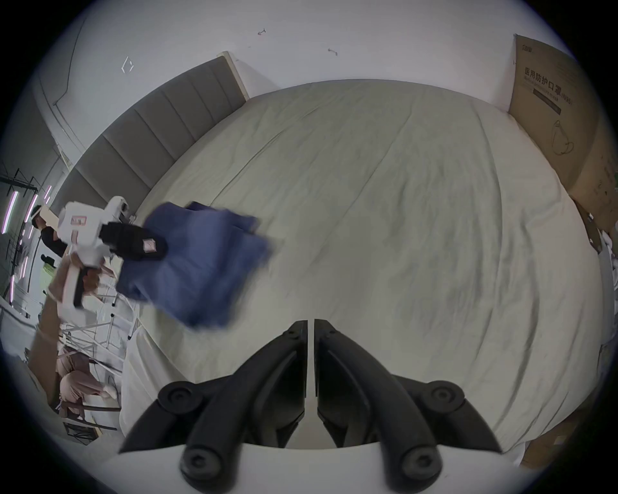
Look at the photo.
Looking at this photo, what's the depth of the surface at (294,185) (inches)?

11.5

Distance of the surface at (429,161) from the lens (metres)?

0.254

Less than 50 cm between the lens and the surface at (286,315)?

Yep

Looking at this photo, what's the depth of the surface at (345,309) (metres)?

0.183

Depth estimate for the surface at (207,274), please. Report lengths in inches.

9.0

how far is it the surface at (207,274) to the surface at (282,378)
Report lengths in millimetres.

212

